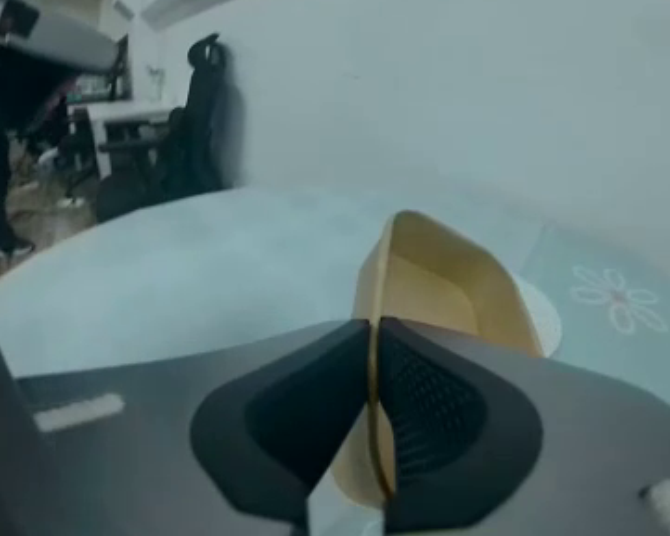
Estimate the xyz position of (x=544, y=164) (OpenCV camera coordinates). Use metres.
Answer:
(0.434, -0.196, 0.453)

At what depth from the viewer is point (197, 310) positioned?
12.37 inches

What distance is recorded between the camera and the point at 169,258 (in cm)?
38.1

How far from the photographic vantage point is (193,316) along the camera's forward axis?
308 millimetres

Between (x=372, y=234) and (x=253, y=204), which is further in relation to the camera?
(x=253, y=204)

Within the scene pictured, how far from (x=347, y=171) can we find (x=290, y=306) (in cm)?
62.4

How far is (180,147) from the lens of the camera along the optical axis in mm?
1165

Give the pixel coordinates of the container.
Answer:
(438, 275)

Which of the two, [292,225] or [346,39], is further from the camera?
[346,39]

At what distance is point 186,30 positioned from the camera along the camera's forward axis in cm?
130.9

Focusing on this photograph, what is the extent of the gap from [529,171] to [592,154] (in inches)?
5.41

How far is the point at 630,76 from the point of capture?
261 mm

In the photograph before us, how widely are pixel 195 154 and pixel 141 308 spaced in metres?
1.086

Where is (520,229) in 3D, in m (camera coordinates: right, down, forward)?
(0.335, -0.057, 0.440)

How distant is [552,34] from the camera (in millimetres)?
321

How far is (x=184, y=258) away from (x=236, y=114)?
1.087 metres

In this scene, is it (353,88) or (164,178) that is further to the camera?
(164,178)

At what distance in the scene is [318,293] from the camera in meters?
0.338
